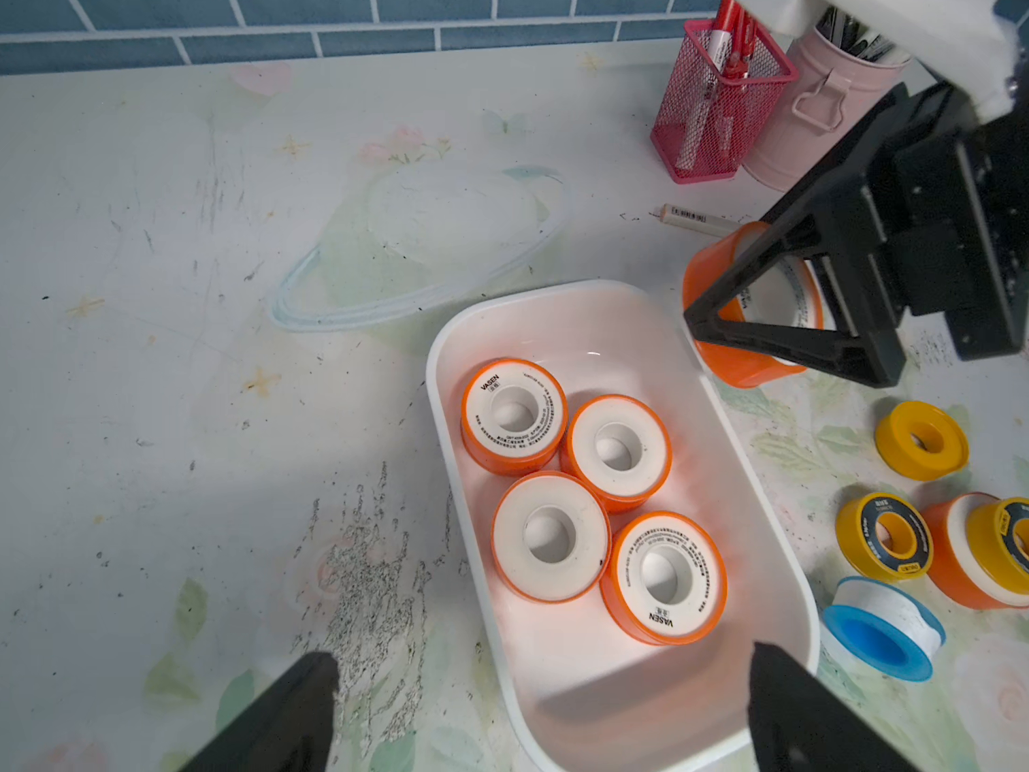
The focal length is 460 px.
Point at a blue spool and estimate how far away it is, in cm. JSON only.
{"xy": [869, 636], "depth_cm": 27.2}
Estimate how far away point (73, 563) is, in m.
0.260
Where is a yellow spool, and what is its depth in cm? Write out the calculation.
Location: (923, 446)
Endpoints: (894, 471), (951, 417)
Size in pixels = √((951 − 894)² + (471 − 417)²) = 79 px
Actual size ≈ 6.1 cm
Distance = focal length × actual size / size in pixels = 460 × 6.1 / 79 = 35.5 cm
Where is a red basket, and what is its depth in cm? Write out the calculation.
Location: (714, 112)
Endpoints: (667, 87), (766, 119)
Size in pixels = √((766 − 667)² + (119 − 87)²) = 104 px
Actual size ≈ 9.3 cm
Distance = focal length × actual size / size in pixels = 460 × 9.3 / 104 = 41.1 cm
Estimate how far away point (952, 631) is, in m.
0.305
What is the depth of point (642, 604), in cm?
26.2
